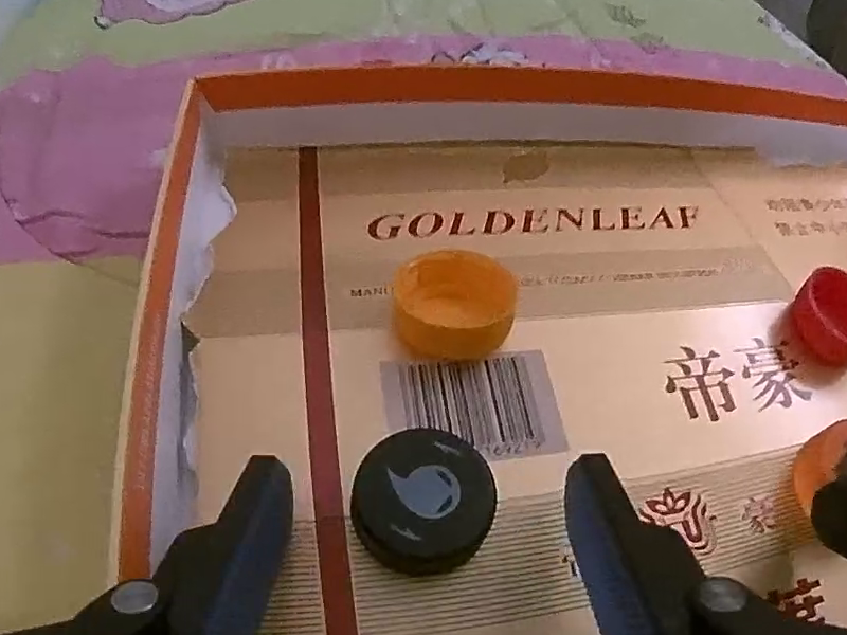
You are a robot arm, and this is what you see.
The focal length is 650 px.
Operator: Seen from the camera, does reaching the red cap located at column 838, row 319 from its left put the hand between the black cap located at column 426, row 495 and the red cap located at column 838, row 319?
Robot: yes
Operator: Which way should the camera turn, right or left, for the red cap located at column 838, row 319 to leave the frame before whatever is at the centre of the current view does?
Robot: left
